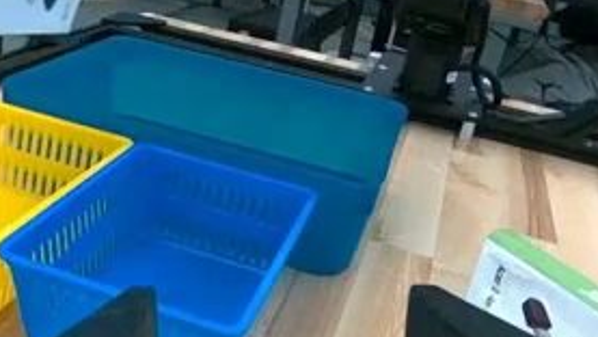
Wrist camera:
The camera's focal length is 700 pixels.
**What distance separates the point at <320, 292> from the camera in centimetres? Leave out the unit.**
41.2

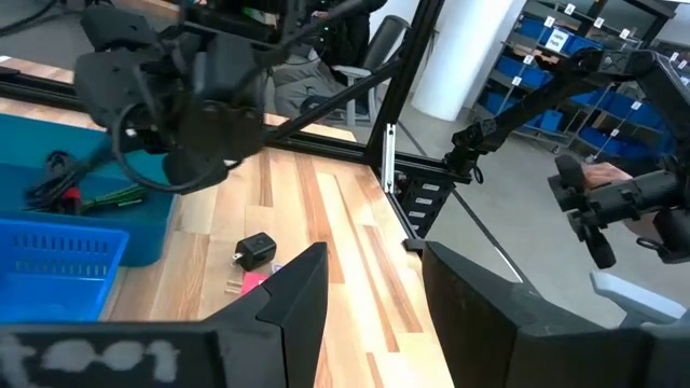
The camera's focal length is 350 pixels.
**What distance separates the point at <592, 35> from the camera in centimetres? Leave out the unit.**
463.5

